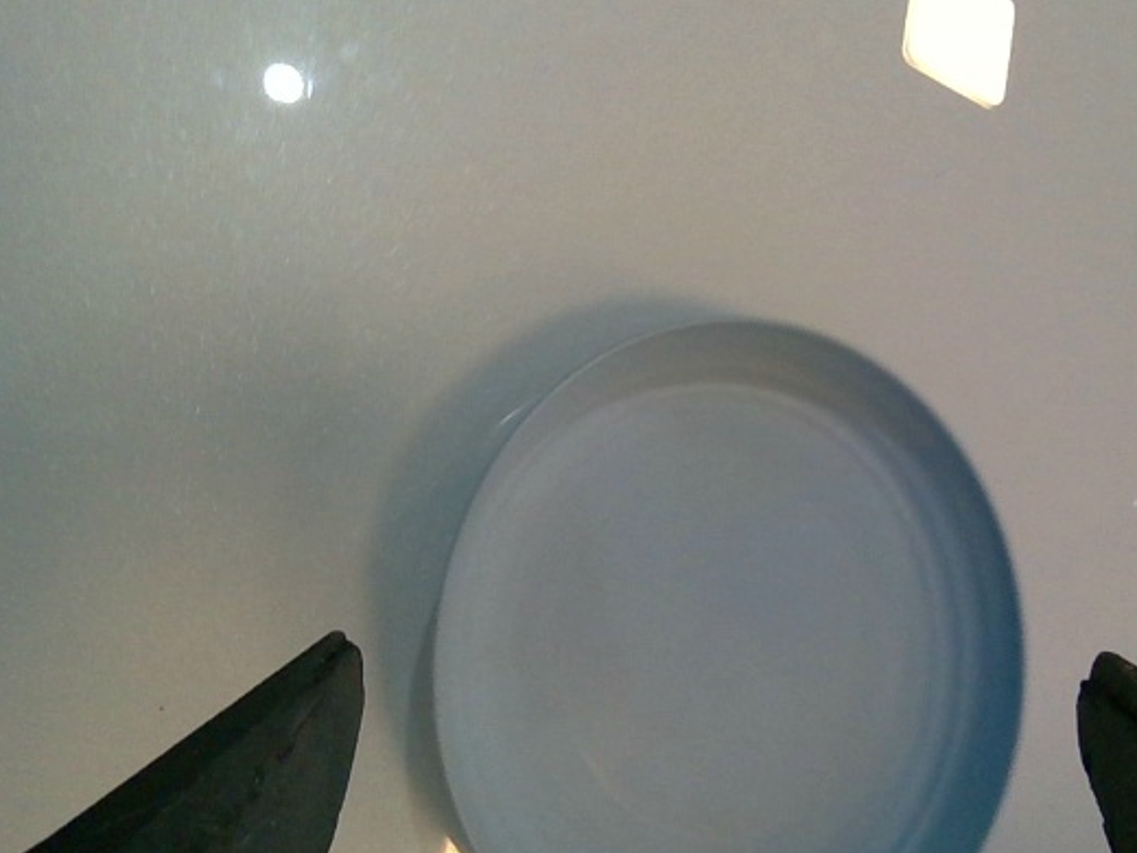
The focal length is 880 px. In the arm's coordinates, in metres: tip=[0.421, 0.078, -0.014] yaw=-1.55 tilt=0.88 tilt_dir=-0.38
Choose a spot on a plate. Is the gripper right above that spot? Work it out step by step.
Plate: at (729, 641)
Going straight down, the gripper lands at: (411, 698)
Offset right in the image ≈ 0.096 m
Offset up in the image ≈ 0.020 m
Image right, in the arm's axes = (cos(yaw), sin(yaw)) = (cos(-1.55), sin(-1.55)) = (0.021, -1.000)
Image up, in the arm's axes = (-sin(yaw), cos(yaw)) = (1.000, 0.021)
Move = offset right × image right + offset up × image up = 0.096 × (0.021, -1.000) + 0.020 × (1.000, 0.021) = (0.022, -0.096) m
Goal = tip + move = (0.421, 0.078) + (0.022, -0.096) = (0.443, -0.018) m
Distance to move = √(0.022² + (-0.096)²) = 0.098 m
Lined up (within 0.02 m)? 0.098 ≥ 0.02, so no
